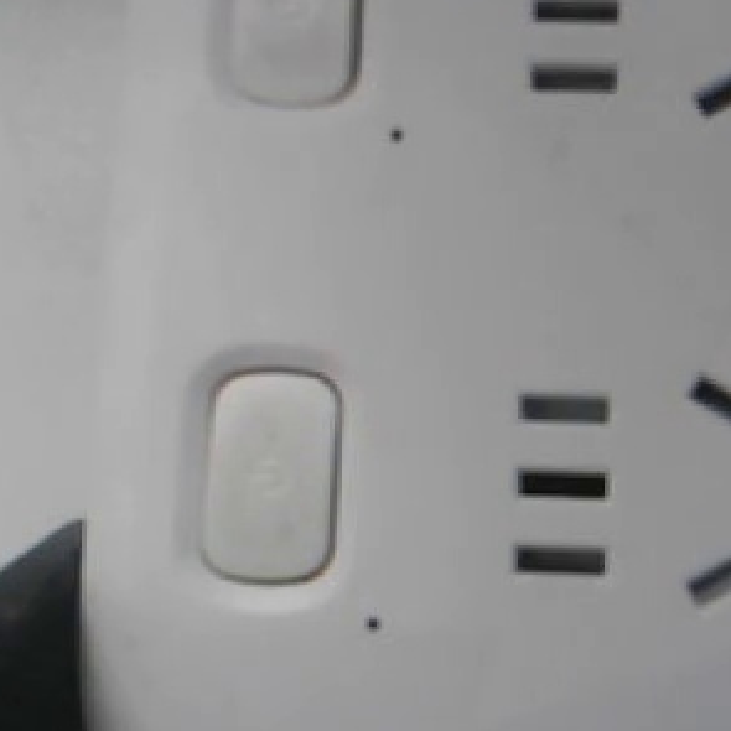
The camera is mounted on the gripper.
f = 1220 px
Which way should the power strip be pushed to move it toward the middle of the photo, right or left?
left

Filling the blank in 'the switch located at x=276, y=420 is to the ___ of the power strip', which word makes it true, left or right?
left

